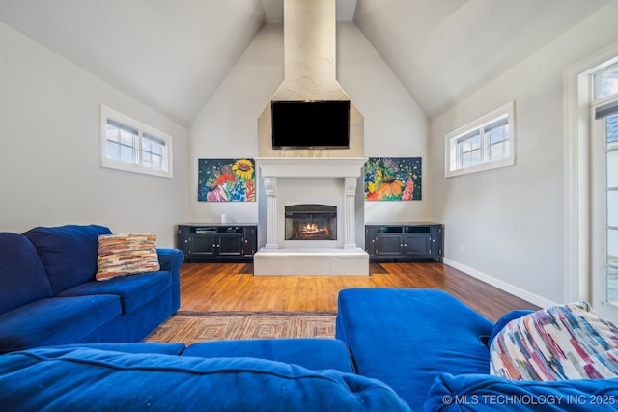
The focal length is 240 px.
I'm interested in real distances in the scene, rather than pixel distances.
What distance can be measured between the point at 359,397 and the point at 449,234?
438cm

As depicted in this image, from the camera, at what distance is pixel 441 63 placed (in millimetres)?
3461

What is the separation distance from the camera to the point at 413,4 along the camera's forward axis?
3.15m

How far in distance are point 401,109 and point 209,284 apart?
458cm

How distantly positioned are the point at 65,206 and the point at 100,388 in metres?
2.96

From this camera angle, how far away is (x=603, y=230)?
2.08 m

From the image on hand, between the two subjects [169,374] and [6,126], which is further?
[6,126]

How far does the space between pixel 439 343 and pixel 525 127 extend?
2.87 meters

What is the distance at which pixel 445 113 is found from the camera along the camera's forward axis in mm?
4152

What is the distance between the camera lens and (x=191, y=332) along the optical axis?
203 cm

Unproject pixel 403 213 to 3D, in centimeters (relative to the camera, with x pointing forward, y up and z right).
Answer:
(473, -15, 189)

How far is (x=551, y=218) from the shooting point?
2363mm

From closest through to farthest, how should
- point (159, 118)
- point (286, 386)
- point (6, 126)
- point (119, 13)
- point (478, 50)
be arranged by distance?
point (286, 386), point (6, 126), point (119, 13), point (478, 50), point (159, 118)

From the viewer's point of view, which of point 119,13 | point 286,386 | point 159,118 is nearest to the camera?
point 286,386

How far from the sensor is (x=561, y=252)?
2.27 metres

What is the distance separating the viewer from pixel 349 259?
11.9 feet

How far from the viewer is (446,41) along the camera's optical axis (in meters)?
3.14

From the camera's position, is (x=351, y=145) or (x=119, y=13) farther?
(x=351, y=145)

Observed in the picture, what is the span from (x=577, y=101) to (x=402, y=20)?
8.15ft

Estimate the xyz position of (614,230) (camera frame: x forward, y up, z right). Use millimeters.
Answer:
(2021, -207, 2616)

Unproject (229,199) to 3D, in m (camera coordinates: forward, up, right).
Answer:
(4.69, 0.13, -1.58)

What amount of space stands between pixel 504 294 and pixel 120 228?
15.7 feet
